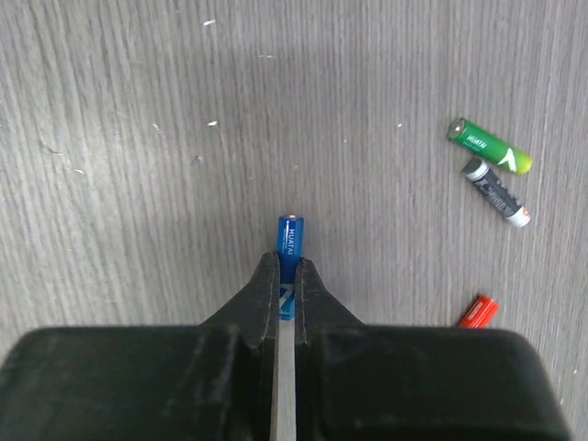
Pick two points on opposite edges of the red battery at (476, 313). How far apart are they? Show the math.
Real size ≈ 1.2 cm
Edges: (469, 308), (489, 322)
Size in pixels = √((489 - 469)² + (322 - 308)²) = 24 px
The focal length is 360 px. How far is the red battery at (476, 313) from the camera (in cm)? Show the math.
Distance = focal length · real size / size in pixels = 360 · 1.2 / 24 = 18.0 cm
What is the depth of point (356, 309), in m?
0.169
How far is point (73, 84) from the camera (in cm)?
11.9
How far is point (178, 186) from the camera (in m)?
0.136
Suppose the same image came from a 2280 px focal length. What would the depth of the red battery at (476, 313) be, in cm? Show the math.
Distance = focal length · real size / size in pixels = 2280 · 1.2 / 24 = 114.0 cm
